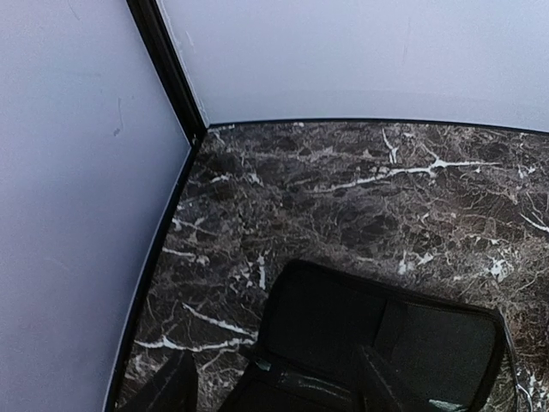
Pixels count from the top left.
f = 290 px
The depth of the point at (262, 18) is 34.6 cm.
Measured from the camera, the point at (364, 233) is 31.4 cm away.
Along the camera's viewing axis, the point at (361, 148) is 39.0 cm out.
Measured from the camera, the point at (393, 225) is 31.2 cm away.
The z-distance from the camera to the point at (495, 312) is 22.4 cm.
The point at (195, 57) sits 41.2 cm from the camera.
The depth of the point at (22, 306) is 19.4 cm.
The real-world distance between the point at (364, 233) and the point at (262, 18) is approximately 31.0 cm.
